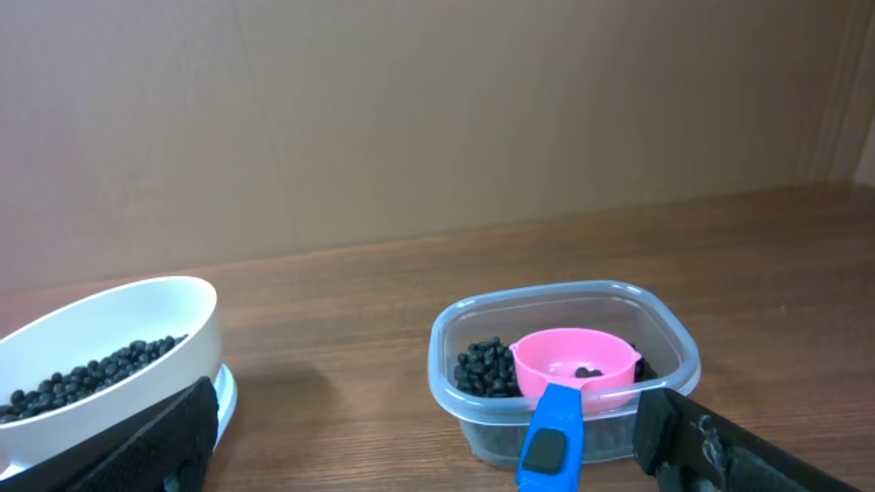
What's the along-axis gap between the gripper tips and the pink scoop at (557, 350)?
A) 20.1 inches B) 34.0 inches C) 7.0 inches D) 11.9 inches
C
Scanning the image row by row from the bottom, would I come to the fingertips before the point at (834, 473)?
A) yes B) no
B
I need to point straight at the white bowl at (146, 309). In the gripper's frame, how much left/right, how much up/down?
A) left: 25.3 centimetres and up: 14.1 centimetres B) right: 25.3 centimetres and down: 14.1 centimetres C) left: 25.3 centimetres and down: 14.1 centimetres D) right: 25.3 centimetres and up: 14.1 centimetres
C
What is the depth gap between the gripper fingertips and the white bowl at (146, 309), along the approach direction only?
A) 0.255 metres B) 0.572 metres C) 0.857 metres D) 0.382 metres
A
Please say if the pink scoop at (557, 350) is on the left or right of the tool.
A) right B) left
A
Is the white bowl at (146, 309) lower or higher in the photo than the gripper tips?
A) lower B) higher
B
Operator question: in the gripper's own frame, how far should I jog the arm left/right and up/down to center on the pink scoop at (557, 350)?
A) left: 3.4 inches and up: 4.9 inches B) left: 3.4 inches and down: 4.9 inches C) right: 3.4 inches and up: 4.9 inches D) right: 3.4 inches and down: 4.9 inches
D
